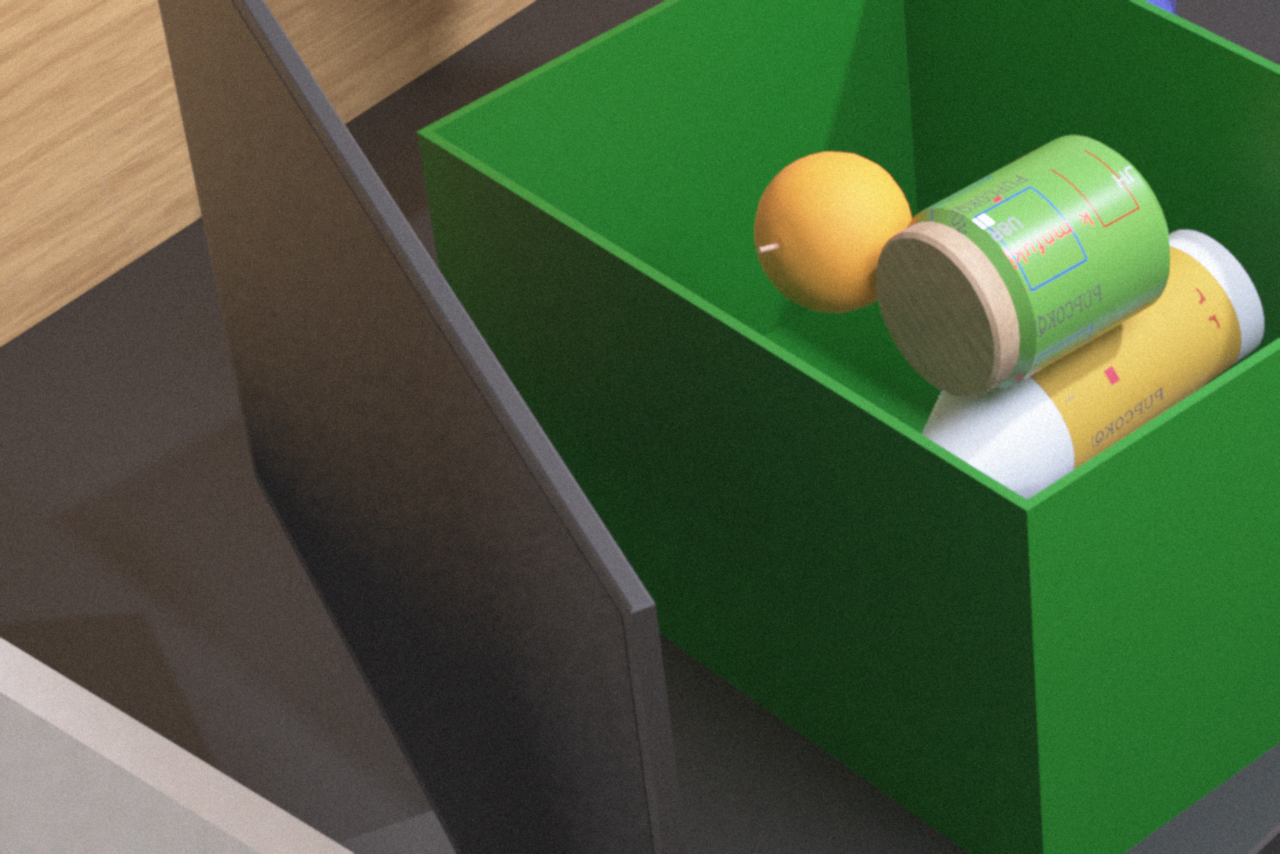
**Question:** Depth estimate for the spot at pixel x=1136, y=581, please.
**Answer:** about 5 ft

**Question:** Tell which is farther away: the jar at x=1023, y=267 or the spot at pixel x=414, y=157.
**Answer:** the spot at pixel x=414, y=157

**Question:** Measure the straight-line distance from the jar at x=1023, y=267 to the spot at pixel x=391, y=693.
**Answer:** about 1 ft

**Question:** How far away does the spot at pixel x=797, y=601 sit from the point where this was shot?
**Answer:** about 6 ft

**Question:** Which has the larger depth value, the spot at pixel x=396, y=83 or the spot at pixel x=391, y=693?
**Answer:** the spot at pixel x=396, y=83

